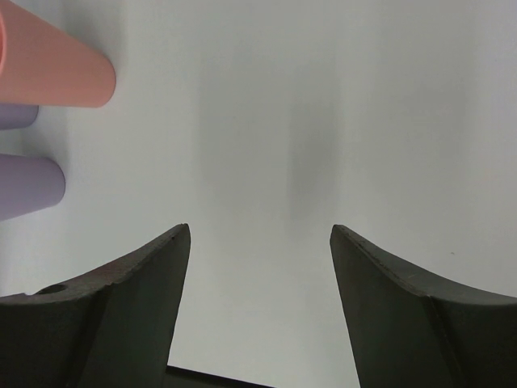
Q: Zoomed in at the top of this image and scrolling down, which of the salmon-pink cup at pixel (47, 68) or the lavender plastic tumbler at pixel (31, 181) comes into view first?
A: the salmon-pink cup
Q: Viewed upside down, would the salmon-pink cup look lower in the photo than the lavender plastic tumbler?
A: yes
